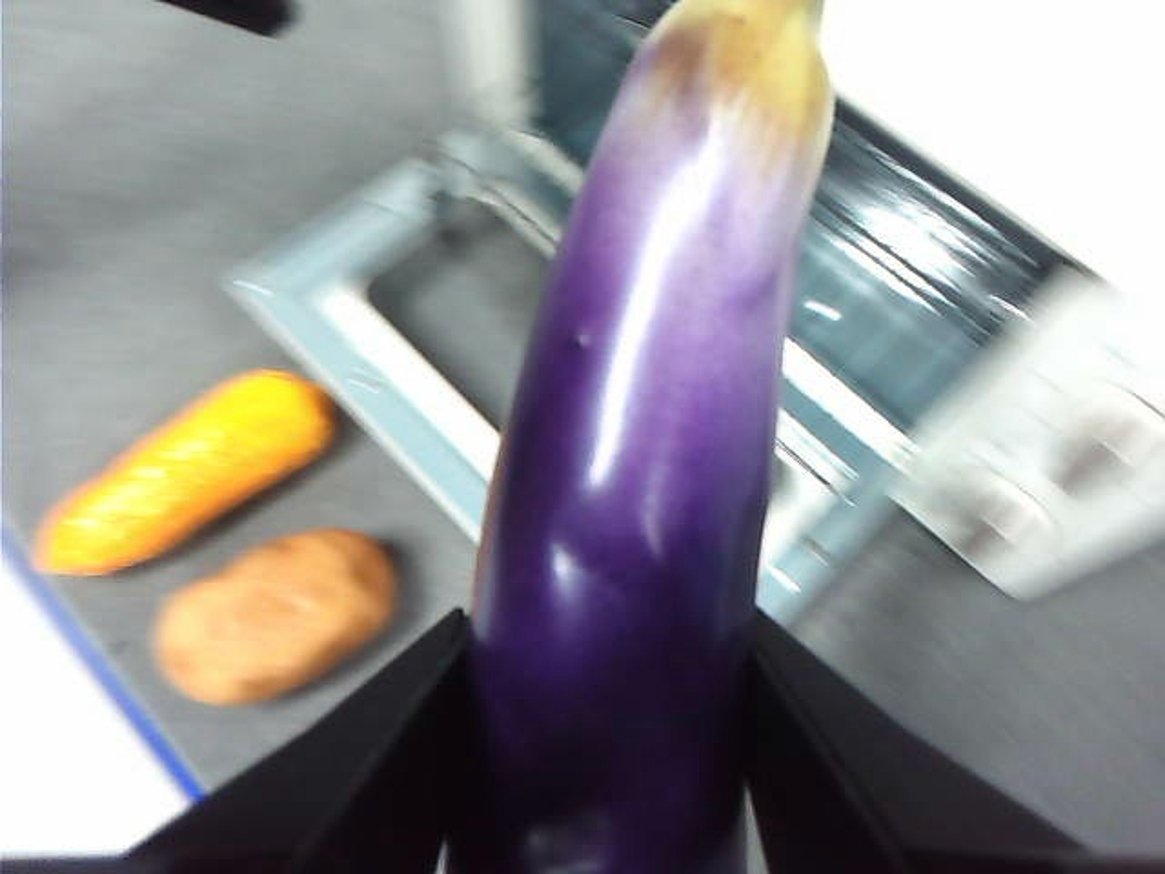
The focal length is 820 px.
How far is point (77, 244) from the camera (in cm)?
45.3
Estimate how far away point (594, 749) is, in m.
0.089
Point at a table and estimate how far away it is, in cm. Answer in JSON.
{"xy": [164, 164], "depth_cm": 48.0}
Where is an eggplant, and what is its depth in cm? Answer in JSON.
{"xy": [663, 365], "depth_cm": 9.3}
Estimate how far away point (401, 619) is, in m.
0.378
